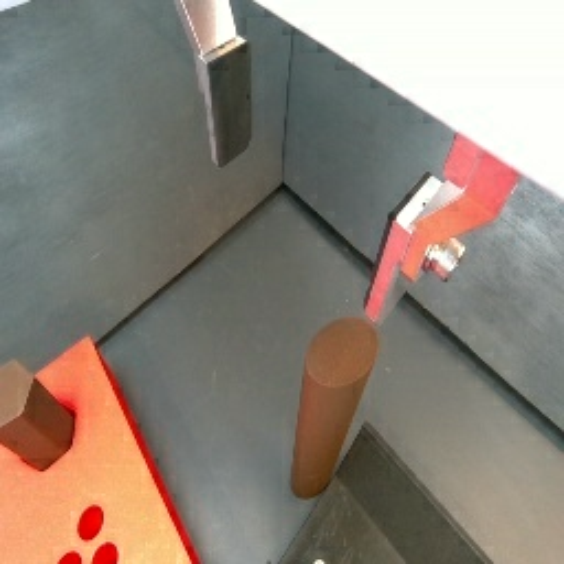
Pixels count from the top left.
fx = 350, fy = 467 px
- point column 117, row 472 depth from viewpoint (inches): 8.6
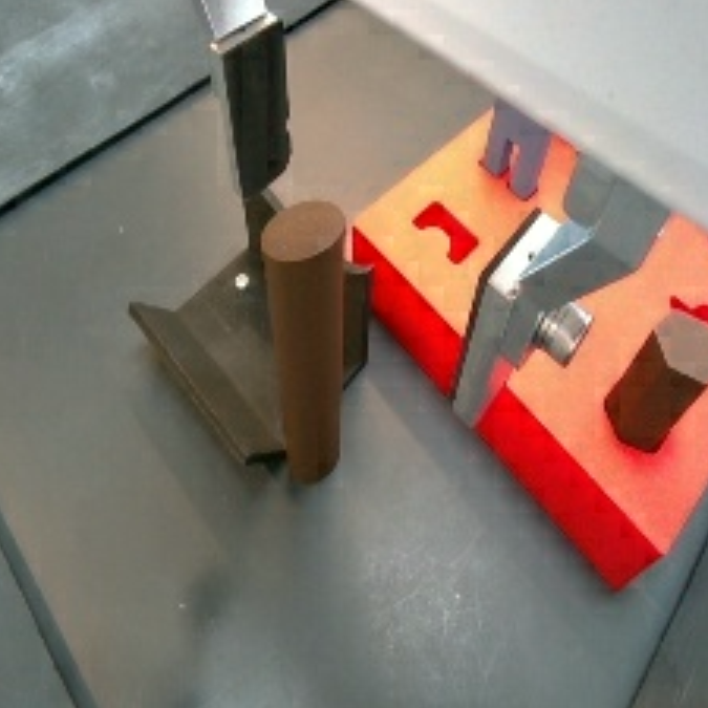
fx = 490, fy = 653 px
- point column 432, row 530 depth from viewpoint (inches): 11.6
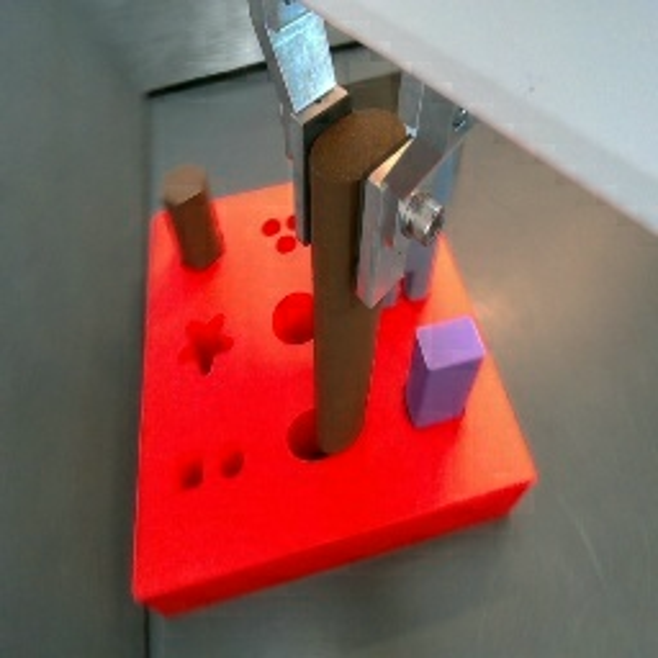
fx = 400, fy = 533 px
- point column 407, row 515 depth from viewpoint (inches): 8.8
